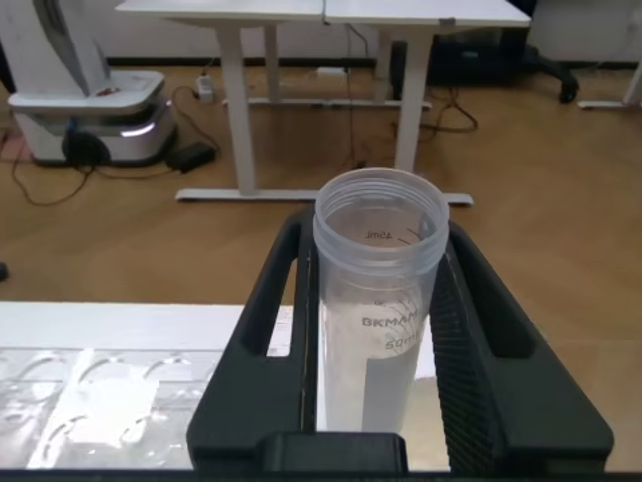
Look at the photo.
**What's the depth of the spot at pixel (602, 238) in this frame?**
156.0 cm

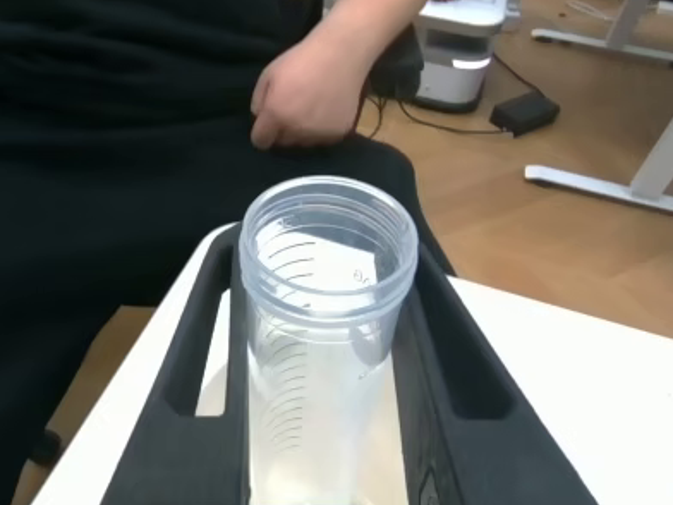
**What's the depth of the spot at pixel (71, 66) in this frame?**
50.6 cm

